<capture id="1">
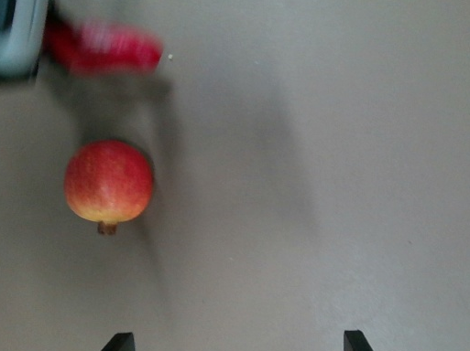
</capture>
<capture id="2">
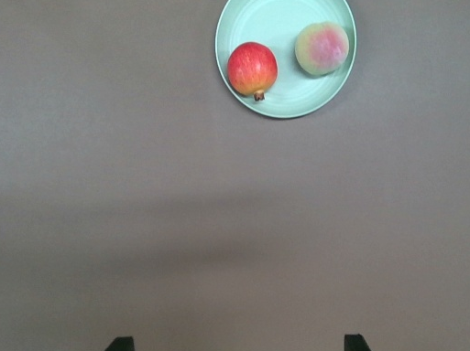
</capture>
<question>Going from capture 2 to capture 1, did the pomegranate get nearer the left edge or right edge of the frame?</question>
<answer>Left edge.</answer>
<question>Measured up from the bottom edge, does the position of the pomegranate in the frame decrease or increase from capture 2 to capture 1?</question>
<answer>Decrease.</answer>
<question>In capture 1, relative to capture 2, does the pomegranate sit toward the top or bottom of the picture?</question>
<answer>Bottom.</answer>
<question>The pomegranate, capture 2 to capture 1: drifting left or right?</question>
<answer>Left.</answer>
